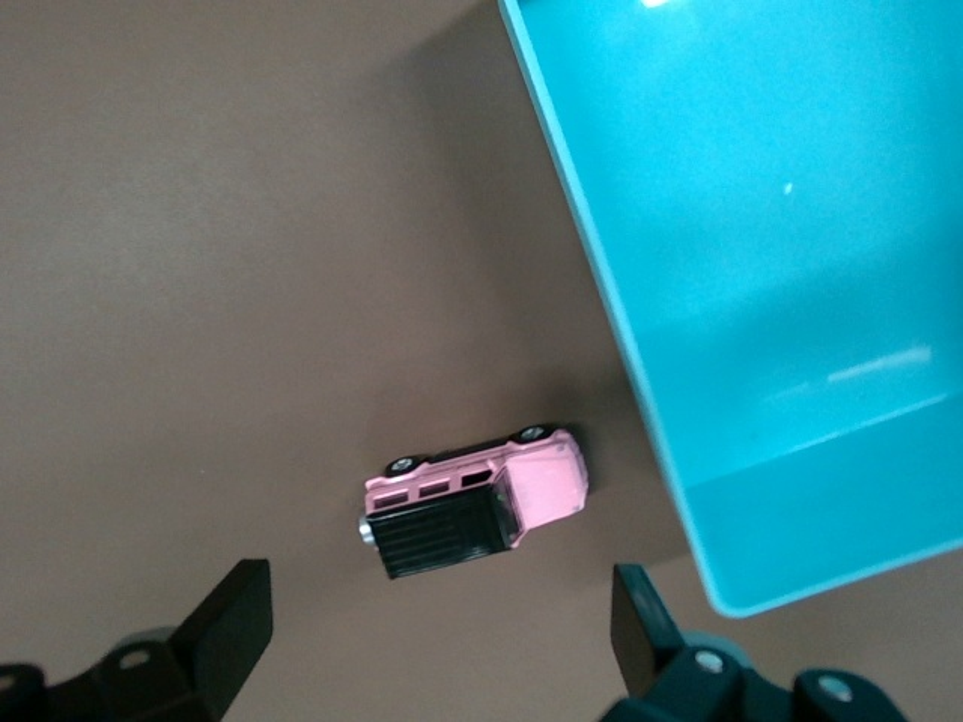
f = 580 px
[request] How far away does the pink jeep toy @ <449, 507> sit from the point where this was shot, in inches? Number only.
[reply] 11.6
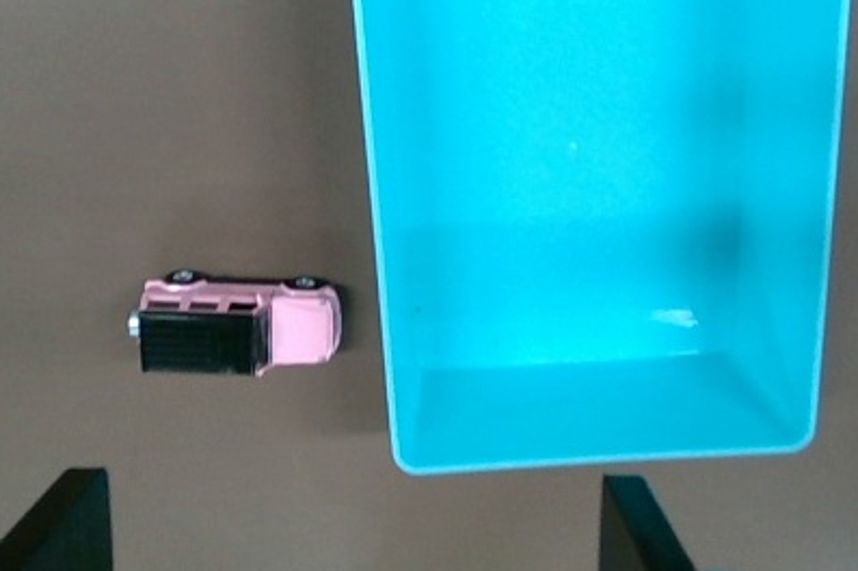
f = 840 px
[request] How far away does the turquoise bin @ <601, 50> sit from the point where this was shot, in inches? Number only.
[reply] 19.3
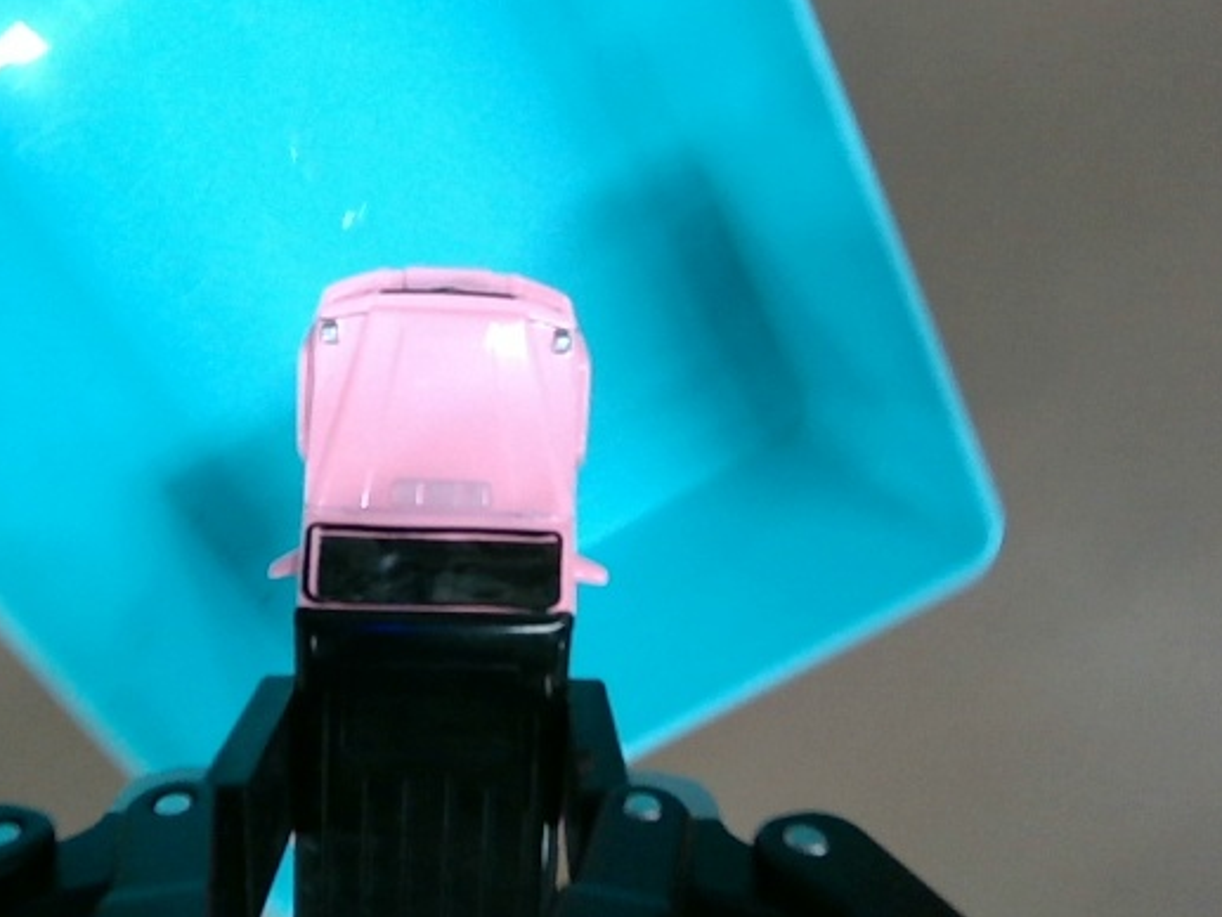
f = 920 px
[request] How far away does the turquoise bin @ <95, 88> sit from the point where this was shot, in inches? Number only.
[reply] 9.9
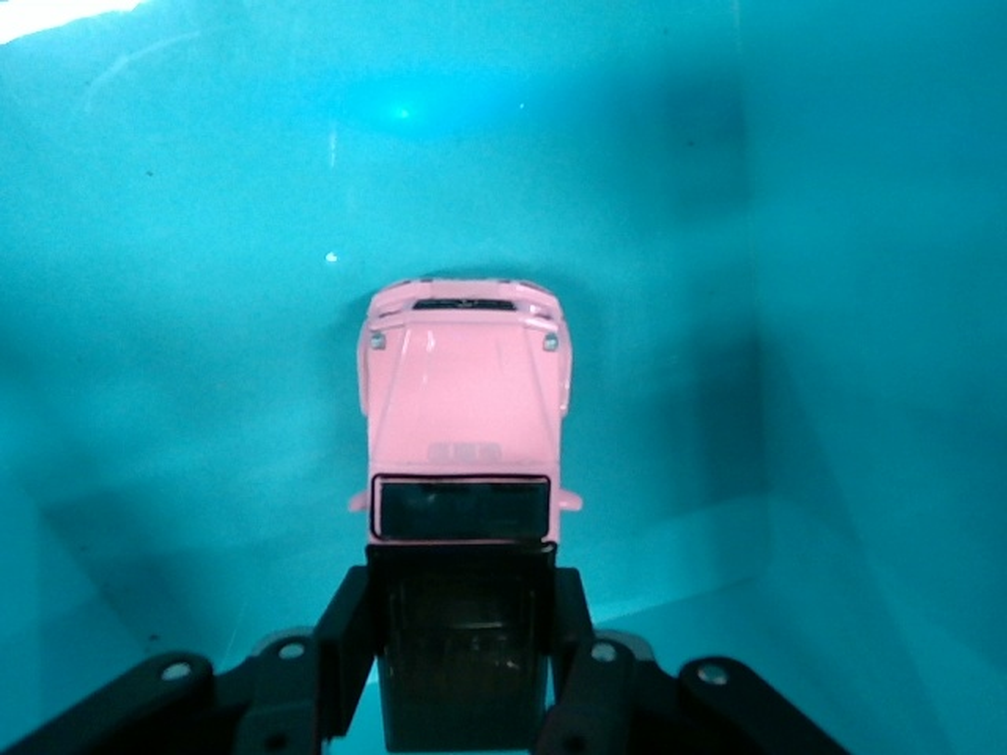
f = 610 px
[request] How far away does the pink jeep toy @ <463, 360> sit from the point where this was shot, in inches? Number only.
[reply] 5.8
